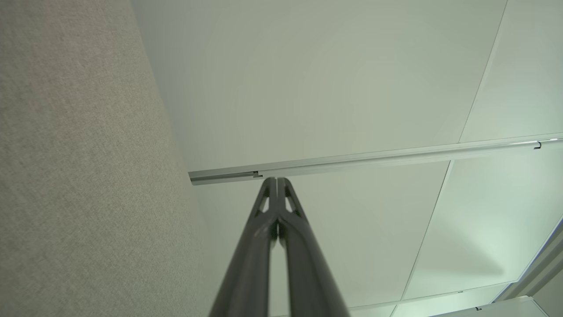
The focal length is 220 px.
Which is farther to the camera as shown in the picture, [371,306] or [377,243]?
[371,306]

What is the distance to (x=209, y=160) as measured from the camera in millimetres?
744

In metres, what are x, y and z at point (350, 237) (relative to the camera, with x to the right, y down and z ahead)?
(0.322, 0.319, 1.001)

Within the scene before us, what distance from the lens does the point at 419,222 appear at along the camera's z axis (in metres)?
0.983

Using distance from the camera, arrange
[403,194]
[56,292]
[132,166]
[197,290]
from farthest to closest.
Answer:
[403,194], [197,290], [132,166], [56,292]

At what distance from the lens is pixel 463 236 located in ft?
3.499

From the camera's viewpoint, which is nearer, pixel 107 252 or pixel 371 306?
pixel 107 252

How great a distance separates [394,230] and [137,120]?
107.4 cm

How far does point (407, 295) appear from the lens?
4.122 feet

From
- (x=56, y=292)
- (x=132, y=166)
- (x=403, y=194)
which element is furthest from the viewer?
(x=403, y=194)

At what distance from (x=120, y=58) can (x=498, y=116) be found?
1101 mm

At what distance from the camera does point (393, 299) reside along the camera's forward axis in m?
1.283

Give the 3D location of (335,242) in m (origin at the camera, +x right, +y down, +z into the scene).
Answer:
(0.253, 0.349, 1.012)

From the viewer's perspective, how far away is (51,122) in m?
0.152

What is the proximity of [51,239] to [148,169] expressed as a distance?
142 millimetres

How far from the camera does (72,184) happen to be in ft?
0.541

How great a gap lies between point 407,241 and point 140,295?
114.4 centimetres

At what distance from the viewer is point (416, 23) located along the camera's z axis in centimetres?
58.1

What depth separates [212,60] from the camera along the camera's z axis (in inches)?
23.06

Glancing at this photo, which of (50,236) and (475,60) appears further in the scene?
(475,60)

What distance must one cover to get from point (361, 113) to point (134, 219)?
677 mm

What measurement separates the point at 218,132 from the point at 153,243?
0.481 m

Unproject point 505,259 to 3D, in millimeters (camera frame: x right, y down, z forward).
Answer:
(1284, 521, 1163)
